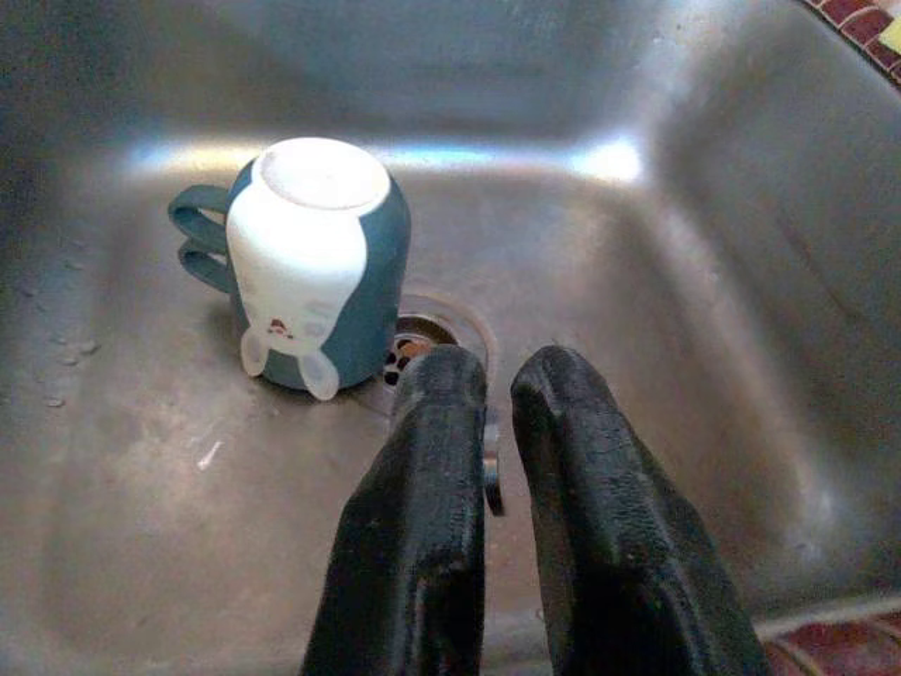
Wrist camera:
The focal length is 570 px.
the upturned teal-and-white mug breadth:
8.6cm.
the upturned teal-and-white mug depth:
21.7cm.
